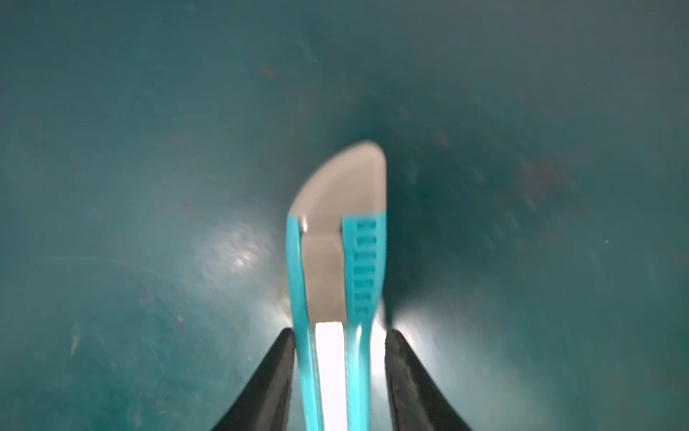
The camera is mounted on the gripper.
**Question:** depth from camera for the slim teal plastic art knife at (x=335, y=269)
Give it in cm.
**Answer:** 7.8

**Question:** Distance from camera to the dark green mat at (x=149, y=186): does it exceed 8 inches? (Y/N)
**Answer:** N

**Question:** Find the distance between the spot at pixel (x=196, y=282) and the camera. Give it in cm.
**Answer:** 10.0

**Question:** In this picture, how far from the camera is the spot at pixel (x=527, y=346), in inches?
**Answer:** 3.7

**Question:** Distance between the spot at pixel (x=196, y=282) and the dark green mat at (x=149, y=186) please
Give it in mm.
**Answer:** 40

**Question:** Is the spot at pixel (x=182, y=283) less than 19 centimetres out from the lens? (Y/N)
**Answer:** Y

